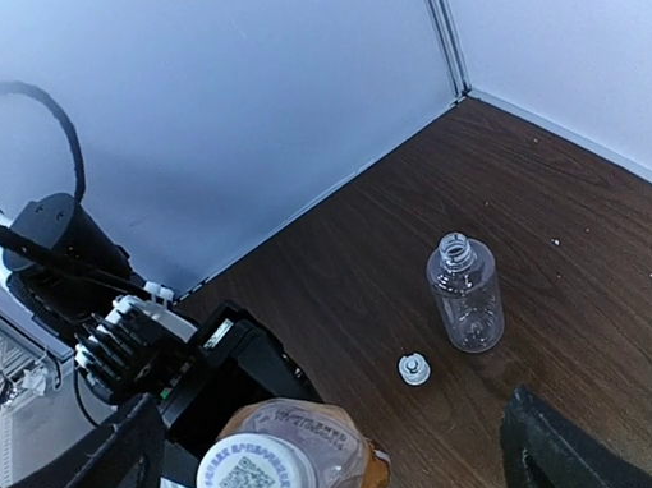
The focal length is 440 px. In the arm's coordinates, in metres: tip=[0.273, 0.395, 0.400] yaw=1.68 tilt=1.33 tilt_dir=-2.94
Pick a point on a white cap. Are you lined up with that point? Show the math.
White cap: pixel (249, 465)
Going straight down, the gripper lands: below the picture
Offset right in the picture ~ -0.027 m
Offset up in the picture ~ -0.006 m, ignoring height (the point only appears above the landing spot because of the viewpoint)
Picture right, in the arm's axes = (cos(yaw), sin(yaw)) = (cos(1.68), sin(1.68)) = (-0.109, 0.994)
Picture up, in the arm's axes = (-sin(yaw), cos(yaw)) = (-0.994, -0.109)
Move = offset right * picture right + offset up * picture up = -0.027 * (-0.109, 0.994) + (-0.006) * (-0.994, -0.109) = (0.009, -0.026) m
Target = tip + move = (0.273, 0.395) + (0.009, -0.026) = (0.282, 0.369) m
Distance to move = sqrt(0.009**2 + (-0.026)**2) = 0.028 m
Lined up (within 0.02 m)? 0.028 >= 0.02, so no
